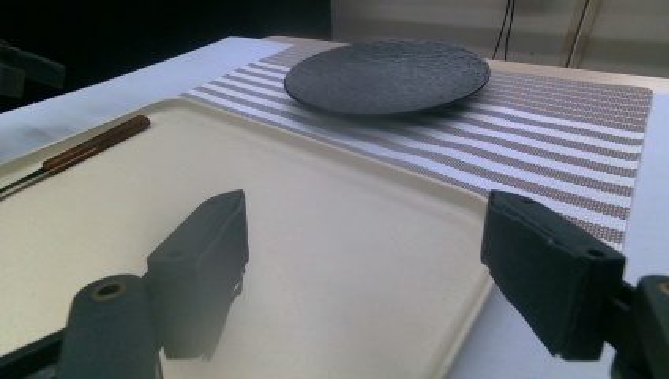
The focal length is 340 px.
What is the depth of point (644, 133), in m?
0.25
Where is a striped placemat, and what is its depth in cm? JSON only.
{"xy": [540, 139], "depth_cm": 26.2}
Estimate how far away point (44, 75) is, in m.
0.33
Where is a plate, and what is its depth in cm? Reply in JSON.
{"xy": [379, 78], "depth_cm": 37.6}
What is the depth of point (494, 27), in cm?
128.6
